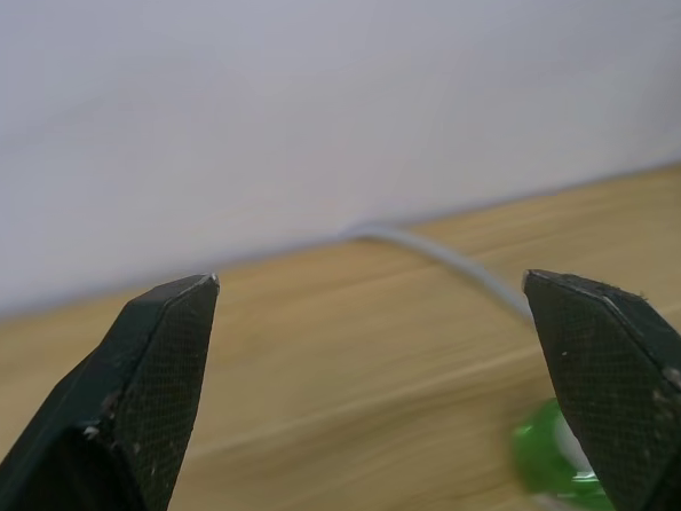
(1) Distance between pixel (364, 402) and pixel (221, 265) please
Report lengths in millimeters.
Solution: ~110 millimeters
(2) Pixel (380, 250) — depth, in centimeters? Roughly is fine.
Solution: ~26 centimeters
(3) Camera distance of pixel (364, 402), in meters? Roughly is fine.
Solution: ~0.21 meters
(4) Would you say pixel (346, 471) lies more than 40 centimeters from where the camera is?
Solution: no
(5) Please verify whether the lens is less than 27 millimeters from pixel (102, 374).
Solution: no
